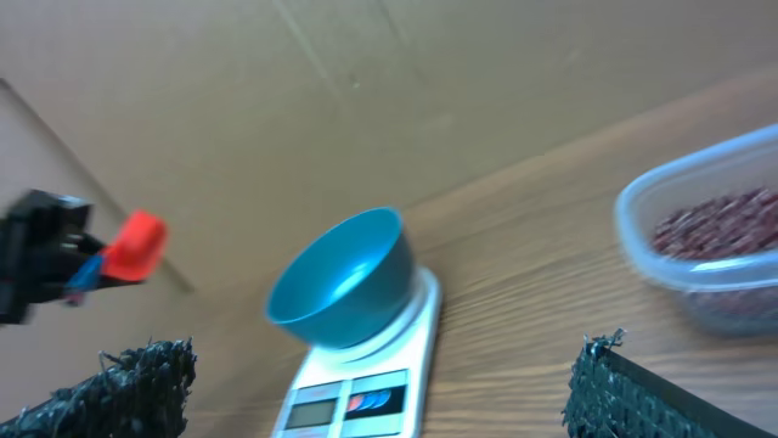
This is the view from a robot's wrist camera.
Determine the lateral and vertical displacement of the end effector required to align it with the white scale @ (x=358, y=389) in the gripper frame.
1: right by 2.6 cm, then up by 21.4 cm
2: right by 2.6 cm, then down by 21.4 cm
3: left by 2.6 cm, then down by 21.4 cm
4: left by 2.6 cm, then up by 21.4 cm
3
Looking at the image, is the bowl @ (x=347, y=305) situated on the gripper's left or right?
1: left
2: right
1
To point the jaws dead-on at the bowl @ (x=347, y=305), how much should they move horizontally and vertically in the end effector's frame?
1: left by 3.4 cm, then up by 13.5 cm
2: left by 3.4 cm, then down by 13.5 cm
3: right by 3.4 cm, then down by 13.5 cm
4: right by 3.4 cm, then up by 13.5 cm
2
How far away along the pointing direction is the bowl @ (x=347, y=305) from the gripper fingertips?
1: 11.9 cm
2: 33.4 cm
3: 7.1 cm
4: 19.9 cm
4
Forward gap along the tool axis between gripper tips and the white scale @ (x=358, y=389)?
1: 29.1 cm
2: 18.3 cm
2
